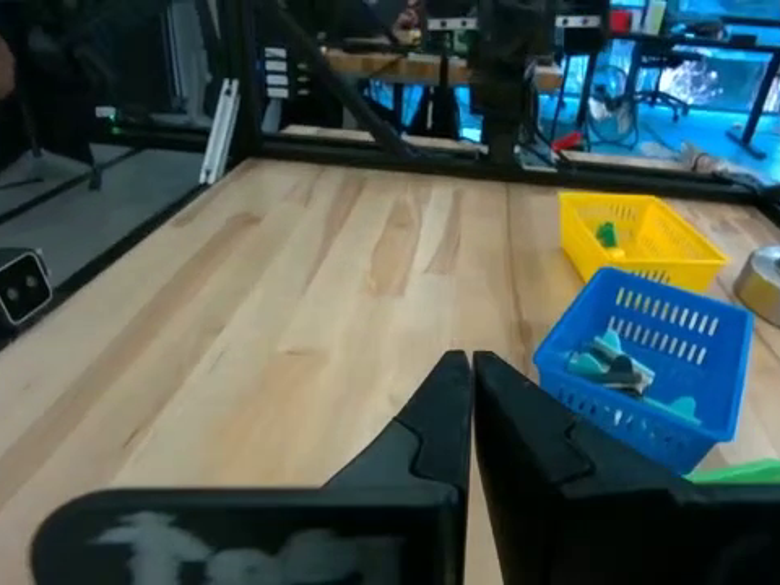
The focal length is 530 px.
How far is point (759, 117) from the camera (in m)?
4.296
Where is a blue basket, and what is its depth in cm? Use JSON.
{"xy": [684, 332], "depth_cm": 40.4}
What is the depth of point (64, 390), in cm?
34.6
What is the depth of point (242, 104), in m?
0.729
